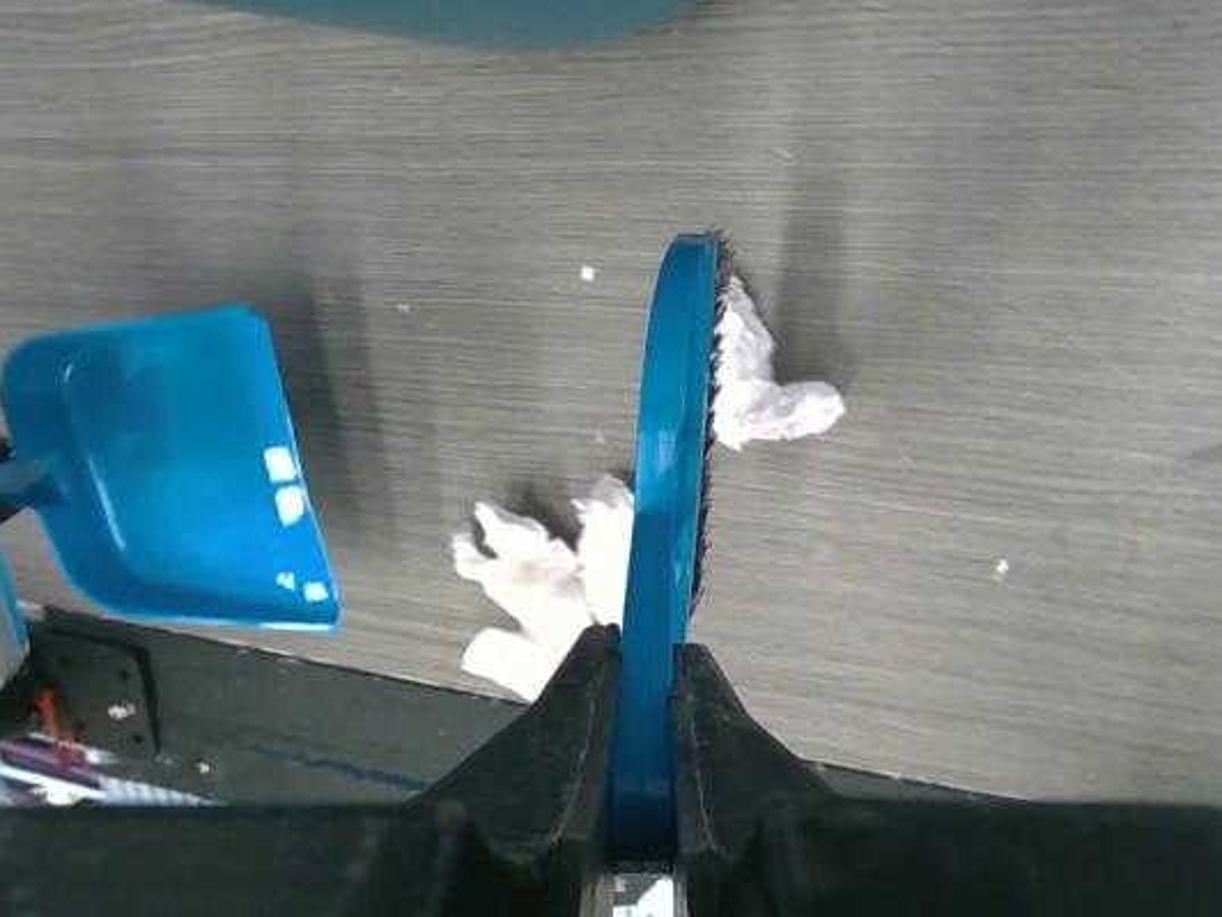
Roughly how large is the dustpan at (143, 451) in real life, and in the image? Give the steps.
Actual size ≈ 11.7 cm
Endpoints: (123, 324), (170, 622)
Apparent size = √((170 − 123)² + (622 − 324)²) = 302 px
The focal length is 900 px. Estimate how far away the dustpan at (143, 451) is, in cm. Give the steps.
Depth = focal length × actual size ÷ apparent size = 900 × 11.7 ÷ 302 = 34.9 cm
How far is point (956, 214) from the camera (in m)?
0.289
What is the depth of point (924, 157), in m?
0.286
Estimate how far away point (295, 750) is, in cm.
46.3
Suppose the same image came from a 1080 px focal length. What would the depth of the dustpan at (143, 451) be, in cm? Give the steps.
Depth = focal length × actual size ÷ apparent size = 1080 × 11.7 ÷ 302 = 41.8 cm
